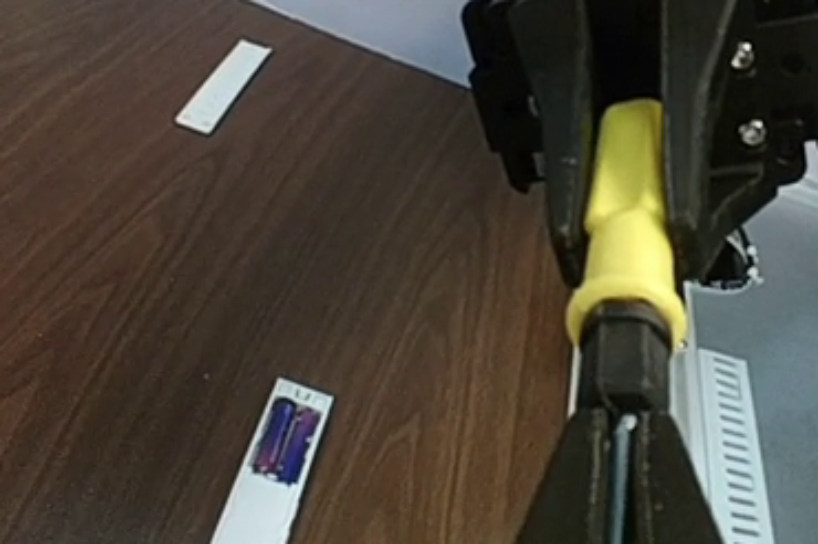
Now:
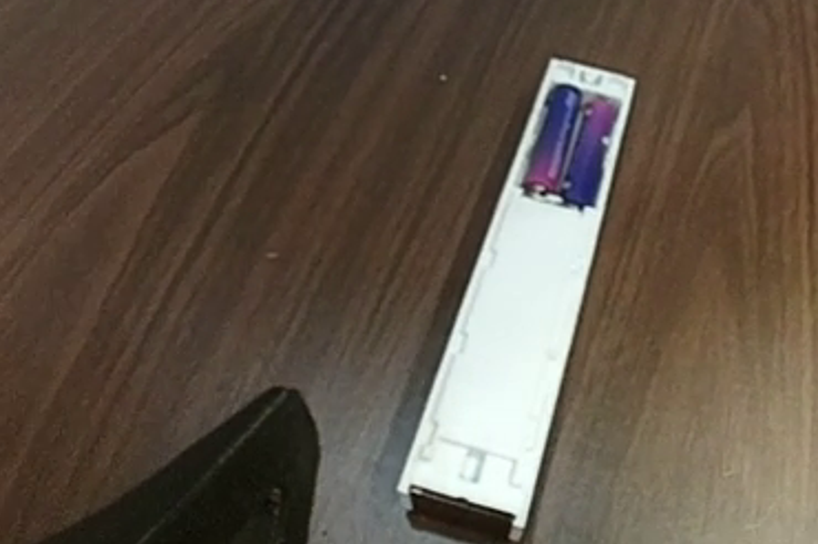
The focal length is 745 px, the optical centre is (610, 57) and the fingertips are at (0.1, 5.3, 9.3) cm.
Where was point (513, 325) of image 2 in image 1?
out of view
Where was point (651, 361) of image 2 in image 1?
out of view
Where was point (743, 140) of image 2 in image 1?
[410, 438]
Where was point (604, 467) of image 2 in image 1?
out of view
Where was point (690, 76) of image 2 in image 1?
[378, 389]
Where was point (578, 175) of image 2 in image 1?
[288, 462]
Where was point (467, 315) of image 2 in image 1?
out of view
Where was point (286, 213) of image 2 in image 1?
[101, 461]
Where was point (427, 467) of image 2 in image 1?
out of view
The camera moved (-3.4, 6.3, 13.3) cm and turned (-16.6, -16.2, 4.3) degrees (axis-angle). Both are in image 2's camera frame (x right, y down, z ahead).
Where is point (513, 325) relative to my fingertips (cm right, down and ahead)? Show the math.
Match in image 1: out of view, so can't triangulate
Depth by eye ≈ 17.7 cm
Right of the camera ≈ -2.4 cm
Down from the camera ≈ 6.7 cm
From the fingertips = (right, down, depth) - fingertips = (-2.4, 6.7, 17.7) - (0.1, 5.3, 9.3) = (-2.5, 1.4, 8.4) cm
Between the fingers? no
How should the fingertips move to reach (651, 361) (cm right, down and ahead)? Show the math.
Match in image 1: out of view, so can't triangulate
Depth by eye ≈ 19.9 cm
Right of the camera ≈ 1.1 cm
Down from the camera ≈ 8.6 cm
From the fingertips = (right, down, depth) - fingertips = (1.1, 8.6, 19.9) - (0.1, 5.3, 9.3) = (1.0, 3.3, 10.6) cm
Between the fingers? no
